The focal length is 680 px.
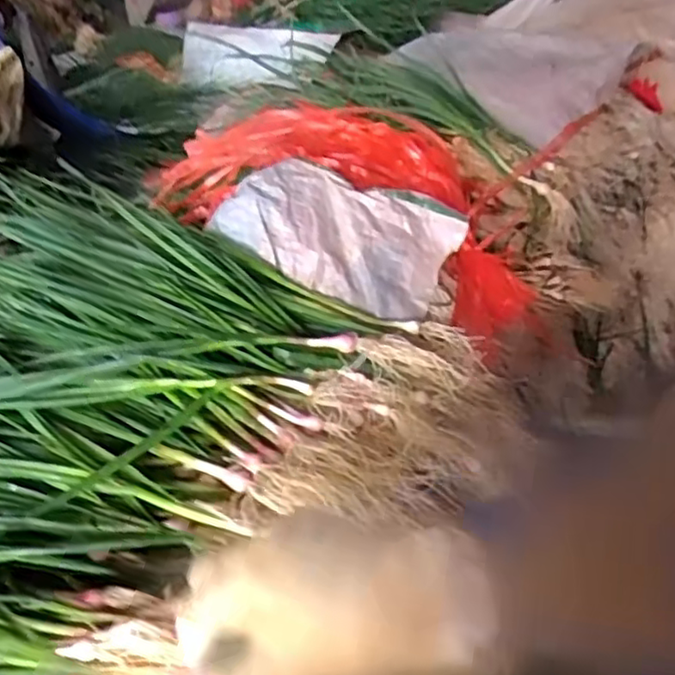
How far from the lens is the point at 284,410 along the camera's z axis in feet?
1.82

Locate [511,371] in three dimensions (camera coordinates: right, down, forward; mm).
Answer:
(193, 38, 750)

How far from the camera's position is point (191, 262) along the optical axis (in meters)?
0.64

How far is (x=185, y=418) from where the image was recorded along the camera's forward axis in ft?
1.81

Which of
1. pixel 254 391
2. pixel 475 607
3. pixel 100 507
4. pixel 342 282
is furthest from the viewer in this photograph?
pixel 342 282

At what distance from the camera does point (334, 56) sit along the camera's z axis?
1000 millimetres

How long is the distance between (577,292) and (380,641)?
2.089ft

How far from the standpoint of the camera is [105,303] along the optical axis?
24.34 inches

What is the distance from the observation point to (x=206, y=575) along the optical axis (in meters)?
0.35

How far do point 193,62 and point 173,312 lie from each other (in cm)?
128.1

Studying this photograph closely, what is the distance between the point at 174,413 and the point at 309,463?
129 millimetres

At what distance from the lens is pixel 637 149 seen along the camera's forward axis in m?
1.05

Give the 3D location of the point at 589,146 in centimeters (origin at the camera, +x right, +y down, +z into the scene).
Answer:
(37.0, -28.1, 98.5)

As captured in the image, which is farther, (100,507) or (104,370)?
(104,370)

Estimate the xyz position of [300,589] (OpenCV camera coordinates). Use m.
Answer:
(-0.018, 0.123, 0.333)

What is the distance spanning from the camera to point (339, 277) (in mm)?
665

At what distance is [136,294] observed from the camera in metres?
0.62

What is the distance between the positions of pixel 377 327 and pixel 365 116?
13.10 inches

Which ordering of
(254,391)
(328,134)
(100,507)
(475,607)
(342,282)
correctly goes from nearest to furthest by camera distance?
(475,607), (100,507), (254,391), (342,282), (328,134)

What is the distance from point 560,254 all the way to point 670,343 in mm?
664

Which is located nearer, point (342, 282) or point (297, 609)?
point (297, 609)

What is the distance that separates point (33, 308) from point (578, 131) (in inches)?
30.33

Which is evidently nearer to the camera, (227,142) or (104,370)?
(104,370)
